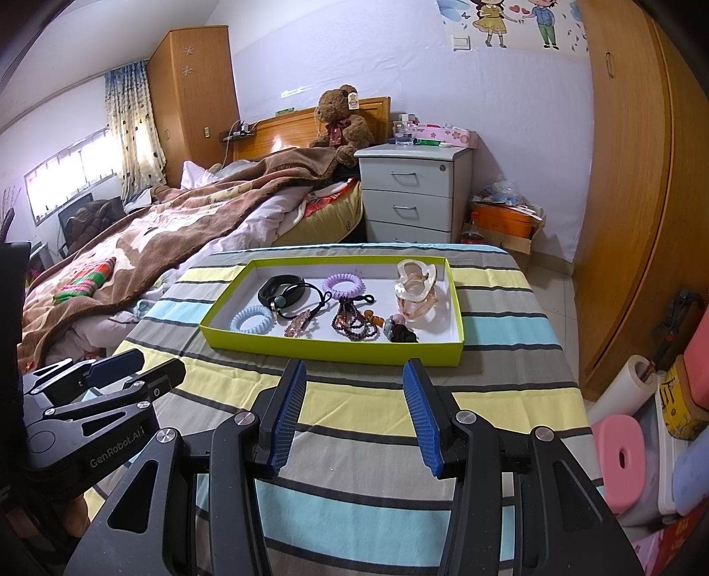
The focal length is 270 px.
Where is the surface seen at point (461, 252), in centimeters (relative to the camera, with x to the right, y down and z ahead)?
(17.2, -7.1, 40.1)

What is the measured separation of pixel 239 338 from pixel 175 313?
0.178m

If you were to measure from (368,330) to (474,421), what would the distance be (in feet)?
0.697

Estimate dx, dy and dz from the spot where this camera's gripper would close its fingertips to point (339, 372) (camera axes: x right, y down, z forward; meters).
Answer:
(-0.013, 0.034, 0.119)

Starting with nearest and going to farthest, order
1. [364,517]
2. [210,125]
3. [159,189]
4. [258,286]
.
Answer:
[364,517] → [258,286] → [210,125] → [159,189]

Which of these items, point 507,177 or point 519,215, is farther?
point 507,177

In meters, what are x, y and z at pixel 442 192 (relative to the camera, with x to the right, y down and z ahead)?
(0.325, -0.385, 0.905)

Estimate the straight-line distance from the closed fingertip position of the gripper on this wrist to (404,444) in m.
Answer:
0.101

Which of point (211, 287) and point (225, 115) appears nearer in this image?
point (211, 287)

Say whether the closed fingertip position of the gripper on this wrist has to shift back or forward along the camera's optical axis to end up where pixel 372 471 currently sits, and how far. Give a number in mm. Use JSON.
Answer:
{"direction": "forward", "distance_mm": 40}

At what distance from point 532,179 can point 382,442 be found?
53.94 inches

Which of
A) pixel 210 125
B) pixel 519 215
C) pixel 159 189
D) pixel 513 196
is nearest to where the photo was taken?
pixel 519 215

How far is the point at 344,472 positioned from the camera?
0.561ft

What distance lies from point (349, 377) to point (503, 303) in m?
0.205

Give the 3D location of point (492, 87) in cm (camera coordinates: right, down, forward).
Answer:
(66.6, -100.6, 88.0)

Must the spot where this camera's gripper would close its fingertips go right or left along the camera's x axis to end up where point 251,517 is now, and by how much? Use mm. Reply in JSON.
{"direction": "left", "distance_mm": 23}

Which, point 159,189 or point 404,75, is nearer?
point 404,75

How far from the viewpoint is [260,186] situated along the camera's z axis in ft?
3.488

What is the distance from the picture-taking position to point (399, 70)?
3.504ft

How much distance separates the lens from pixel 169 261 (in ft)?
2.025

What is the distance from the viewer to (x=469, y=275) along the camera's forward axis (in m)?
0.350

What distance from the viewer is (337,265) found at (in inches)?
14.39

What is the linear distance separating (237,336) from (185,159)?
2243mm

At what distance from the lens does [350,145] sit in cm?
108.1

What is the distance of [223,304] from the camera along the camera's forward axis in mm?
318

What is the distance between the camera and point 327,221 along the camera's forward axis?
101.3cm

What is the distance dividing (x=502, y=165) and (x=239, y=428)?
143.6 centimetres
